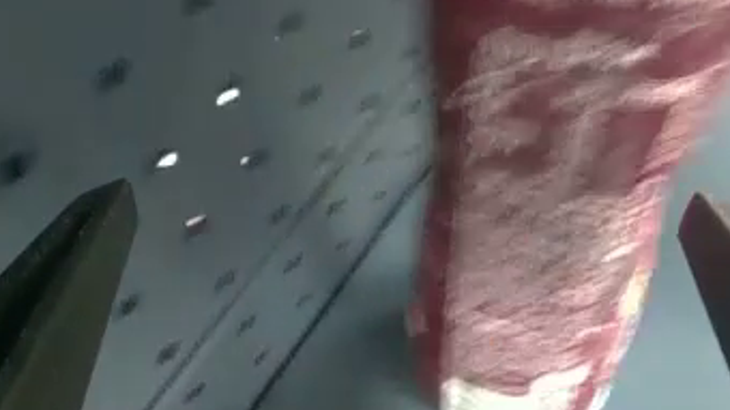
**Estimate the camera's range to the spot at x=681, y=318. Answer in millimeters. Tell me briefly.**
Roughly 252 mm.

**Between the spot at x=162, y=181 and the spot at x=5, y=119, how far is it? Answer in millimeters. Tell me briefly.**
About 42 mm apart.

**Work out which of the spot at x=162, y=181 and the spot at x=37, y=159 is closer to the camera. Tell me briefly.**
The spot at x=37, y=159 is closer to the camera.

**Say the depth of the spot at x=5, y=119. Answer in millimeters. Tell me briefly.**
106 mm.

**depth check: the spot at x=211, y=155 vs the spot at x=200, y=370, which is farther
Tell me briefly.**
I think the spot at x=200, y=370.

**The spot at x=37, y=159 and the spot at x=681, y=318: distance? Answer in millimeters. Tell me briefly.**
Estimated: 221 mm.

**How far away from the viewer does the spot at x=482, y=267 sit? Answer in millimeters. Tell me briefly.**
About 148 mm.

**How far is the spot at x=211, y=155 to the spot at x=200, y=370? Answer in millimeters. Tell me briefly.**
I'd say 64 mm.

